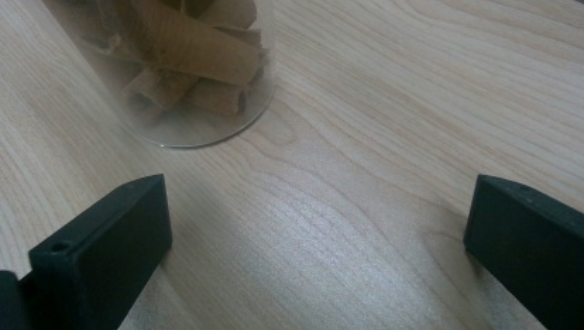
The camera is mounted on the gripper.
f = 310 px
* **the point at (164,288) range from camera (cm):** 9.0
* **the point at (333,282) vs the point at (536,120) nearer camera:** point at (333,282)
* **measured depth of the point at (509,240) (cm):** 6.9
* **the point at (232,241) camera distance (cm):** 9.6
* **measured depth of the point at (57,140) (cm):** 11.3
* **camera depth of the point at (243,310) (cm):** 8.7
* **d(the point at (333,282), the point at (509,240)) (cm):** 4.6
